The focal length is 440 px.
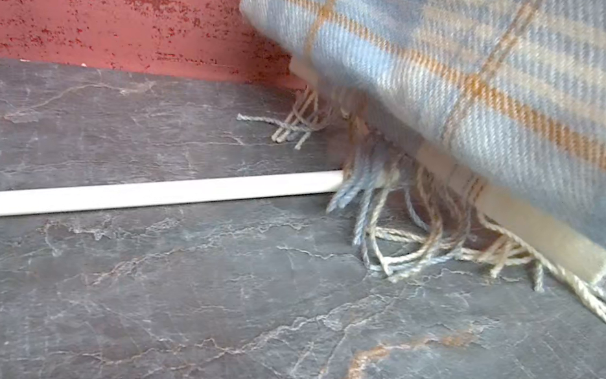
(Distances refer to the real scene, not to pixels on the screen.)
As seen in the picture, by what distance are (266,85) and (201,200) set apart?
0.185 meters

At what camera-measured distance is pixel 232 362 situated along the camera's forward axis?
0.207 m

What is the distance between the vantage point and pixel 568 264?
211mm

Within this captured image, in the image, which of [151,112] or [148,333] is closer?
[148,333]

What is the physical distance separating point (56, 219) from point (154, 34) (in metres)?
0.229

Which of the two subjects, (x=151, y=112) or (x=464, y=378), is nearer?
(x=464, y=378)

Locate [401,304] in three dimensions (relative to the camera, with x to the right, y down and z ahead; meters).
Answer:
(0.054, 0.062, 0.259)

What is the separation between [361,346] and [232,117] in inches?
8.38

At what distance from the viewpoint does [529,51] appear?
18.9 centimetres

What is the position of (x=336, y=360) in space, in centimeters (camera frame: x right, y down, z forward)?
(1.5, 8.1, 22.2)

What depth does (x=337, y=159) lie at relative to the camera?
0.355m

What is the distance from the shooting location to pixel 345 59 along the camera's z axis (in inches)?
9.87

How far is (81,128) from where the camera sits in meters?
0.318

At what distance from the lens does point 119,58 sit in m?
0.422

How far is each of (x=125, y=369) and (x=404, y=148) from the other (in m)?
0.192

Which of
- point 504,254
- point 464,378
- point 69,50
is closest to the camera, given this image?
point 464,378

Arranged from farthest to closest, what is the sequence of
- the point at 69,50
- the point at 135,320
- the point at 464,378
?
the point at 69,50 > the point at 464,378 > the point at 135,320

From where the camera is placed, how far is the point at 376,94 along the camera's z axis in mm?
240

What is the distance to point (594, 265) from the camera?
20.1cm

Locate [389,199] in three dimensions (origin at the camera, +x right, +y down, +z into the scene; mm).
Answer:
(58, 8, 330)

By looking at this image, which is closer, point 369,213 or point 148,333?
point 148,333

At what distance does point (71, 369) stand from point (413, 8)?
0.226 m

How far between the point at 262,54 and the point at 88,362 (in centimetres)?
32.6
